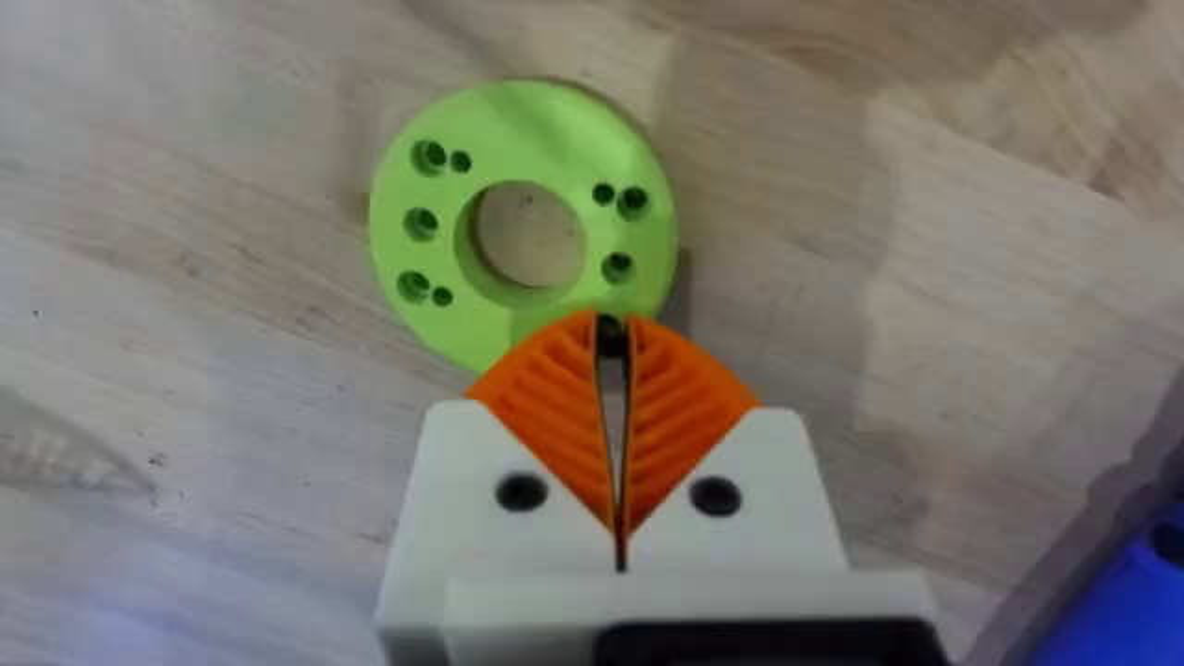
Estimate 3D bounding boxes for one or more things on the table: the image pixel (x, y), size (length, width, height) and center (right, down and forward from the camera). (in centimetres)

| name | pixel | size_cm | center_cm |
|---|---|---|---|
| green plastic ring | [559, 137] | [8.7, 7.5, 2.1] | [-2.2, -3.5, 20.3] |

